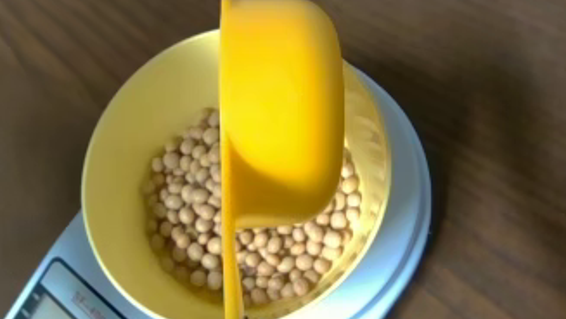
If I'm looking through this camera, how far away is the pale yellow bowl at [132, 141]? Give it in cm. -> ~23.8 cm
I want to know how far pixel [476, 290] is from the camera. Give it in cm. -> ~25.6 cm
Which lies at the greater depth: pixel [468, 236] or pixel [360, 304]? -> pixel [468, 236]
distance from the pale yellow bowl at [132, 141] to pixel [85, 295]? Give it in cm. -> ~8.7 cm
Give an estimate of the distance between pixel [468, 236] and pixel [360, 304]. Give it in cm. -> ~6.8 cm
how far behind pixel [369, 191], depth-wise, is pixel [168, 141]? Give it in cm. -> ~3.5 cm
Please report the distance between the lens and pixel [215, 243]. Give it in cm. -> ~23.3 cm
